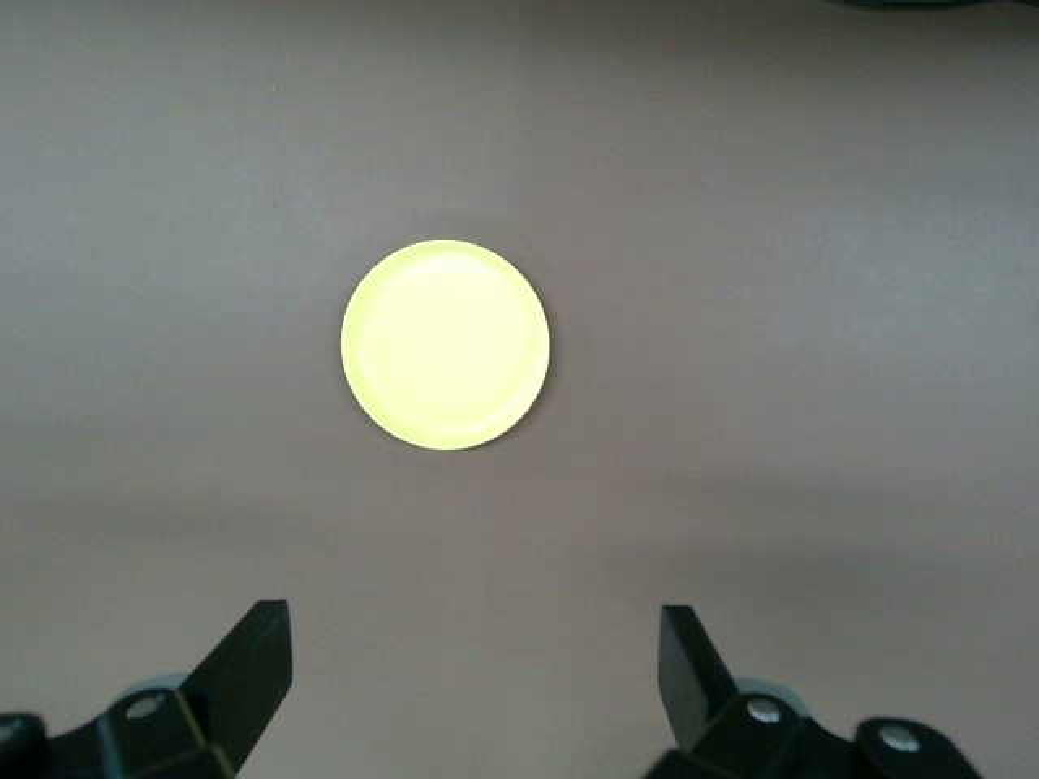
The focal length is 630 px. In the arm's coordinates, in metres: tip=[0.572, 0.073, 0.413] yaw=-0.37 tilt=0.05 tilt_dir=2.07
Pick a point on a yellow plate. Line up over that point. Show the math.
Yellow plate: at (445, 325)
Going straight down, the gripper lands at: (525, 420)
Offset right in the image ≈ -0.070 m
Offset up in the image ≈ 0.087 m
Image right, in the arm's axes = (cos(yaw), sin(yaw)) = (cos(-0.37), sin(-0.37)) = (0.932, -0.362)
Image up, in the arm's axes = (-sin(yaw), cos(yaw)) = (0.362, 0.932)
Move = offset right · image right + offset up · image up = -0.070 · (0.932, -0.362) + 0.087 · (0.362, 0.932) = (-0.034, 0.106) m
New position = tip + move = (0.572, 0.073) + (-0.034, 0.106) = (0.538, 0.179) m
Length of the move = √((-0.034)² + 0.106²) = 0.111 m
Lined up already (within 0.02 m)? 0.111 ≥ 0.02, so no
